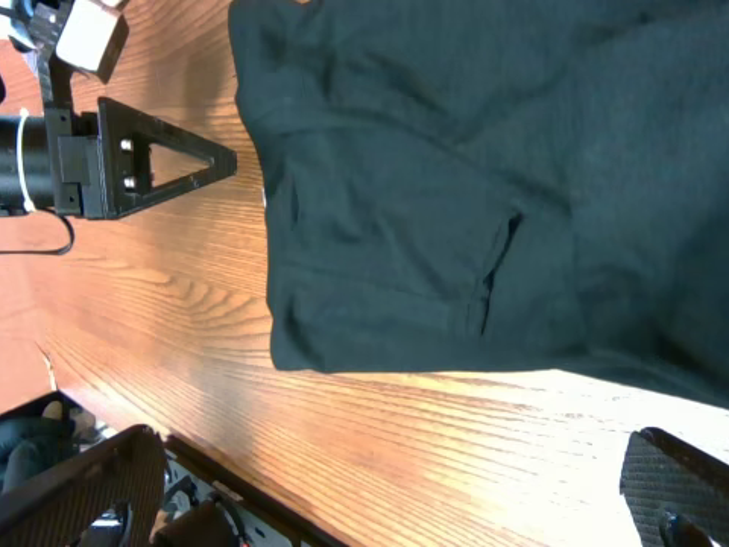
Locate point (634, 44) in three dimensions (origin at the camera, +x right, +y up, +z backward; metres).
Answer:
(0.115, 0.098, -0.202)

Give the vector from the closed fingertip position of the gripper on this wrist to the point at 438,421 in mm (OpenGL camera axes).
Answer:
(43, -63, -227)

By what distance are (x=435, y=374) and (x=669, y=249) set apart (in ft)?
0.52

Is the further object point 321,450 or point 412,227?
point 321,450

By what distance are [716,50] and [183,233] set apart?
17.03 inches

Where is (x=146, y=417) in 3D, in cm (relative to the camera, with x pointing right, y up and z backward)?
(-27.6, -18.3, -64.2)

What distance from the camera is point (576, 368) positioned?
0.25 metres

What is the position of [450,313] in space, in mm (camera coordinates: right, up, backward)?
(51, -24, -288)

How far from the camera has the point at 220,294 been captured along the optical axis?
46.1 cm

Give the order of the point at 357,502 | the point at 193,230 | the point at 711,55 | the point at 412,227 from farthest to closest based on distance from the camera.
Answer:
the point at 193,230, the point at 357,502, the point at 412,227, the point at 711,55

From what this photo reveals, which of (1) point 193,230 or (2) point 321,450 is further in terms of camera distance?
(1) point 193,230

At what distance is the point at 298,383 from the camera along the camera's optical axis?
41.2 centimetres

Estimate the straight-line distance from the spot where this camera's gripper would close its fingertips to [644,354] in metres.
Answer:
0.17

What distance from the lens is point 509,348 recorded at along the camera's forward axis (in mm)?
266

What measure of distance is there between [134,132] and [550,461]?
0.30m

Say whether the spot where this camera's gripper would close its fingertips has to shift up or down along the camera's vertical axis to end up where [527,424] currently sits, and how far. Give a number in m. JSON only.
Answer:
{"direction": "down", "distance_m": 0.052}

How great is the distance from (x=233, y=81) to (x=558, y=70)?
25.3cm

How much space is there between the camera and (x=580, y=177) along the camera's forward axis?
22.7cm

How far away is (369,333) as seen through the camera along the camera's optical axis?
0.34m

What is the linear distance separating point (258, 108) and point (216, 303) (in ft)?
0.66

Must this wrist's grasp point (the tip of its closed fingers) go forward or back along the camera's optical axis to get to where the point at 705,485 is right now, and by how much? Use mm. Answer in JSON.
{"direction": "back", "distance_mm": 26}

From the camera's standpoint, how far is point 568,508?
10.69 inches

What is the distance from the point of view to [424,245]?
29.3 cm

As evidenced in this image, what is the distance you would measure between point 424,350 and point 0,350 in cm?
82.8

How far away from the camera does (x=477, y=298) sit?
274 millimetres

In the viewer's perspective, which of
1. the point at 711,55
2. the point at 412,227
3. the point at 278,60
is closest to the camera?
the point at 711,55

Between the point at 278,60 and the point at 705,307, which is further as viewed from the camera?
the point at 278,60
